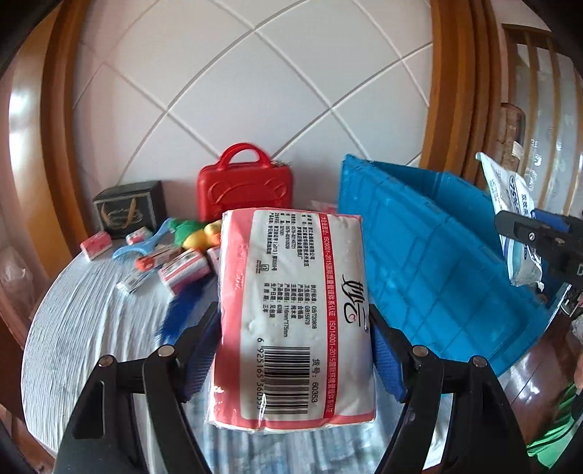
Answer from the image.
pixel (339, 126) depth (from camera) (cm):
77.3
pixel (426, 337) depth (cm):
26.8
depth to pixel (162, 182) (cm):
74.3
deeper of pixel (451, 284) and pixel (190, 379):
pixel (451, 284)
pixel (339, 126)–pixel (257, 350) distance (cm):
85.9
